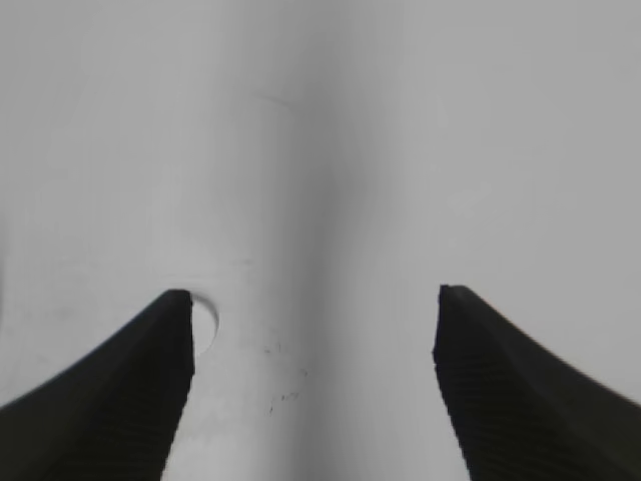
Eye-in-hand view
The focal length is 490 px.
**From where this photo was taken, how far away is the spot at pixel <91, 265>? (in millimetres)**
304

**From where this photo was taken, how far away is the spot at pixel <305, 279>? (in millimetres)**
322

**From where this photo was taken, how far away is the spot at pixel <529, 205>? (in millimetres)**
344

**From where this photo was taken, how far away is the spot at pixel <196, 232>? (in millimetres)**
312

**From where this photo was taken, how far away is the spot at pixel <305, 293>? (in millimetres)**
322

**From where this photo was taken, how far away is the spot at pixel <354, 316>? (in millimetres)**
327

